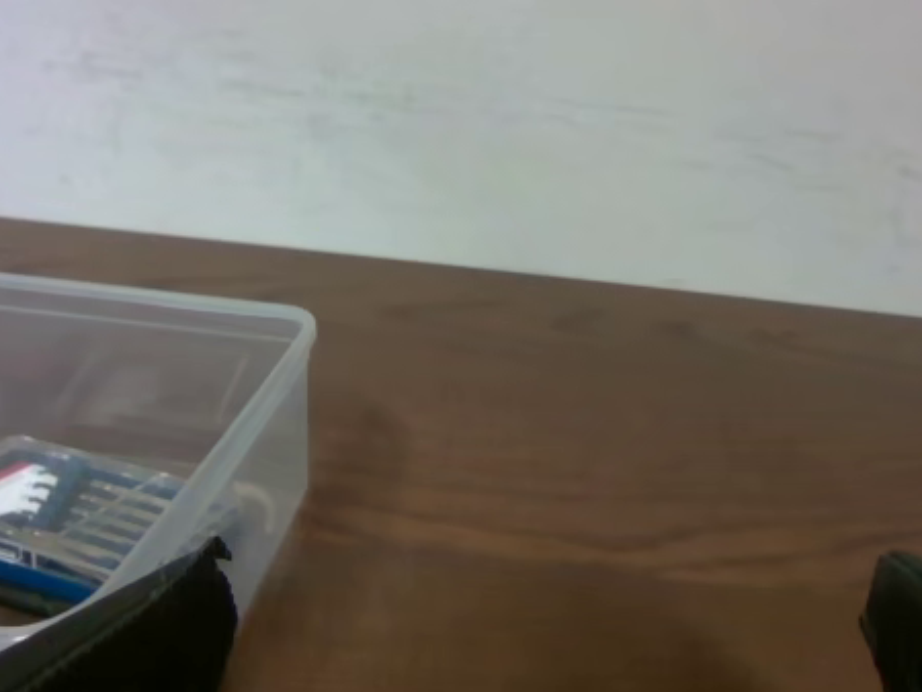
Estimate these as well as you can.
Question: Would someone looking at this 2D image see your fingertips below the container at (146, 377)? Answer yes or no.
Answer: yes

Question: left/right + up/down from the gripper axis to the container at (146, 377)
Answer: 20.3 cm to the left, 7.5 cm down

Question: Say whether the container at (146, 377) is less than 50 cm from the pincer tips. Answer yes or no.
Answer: yes

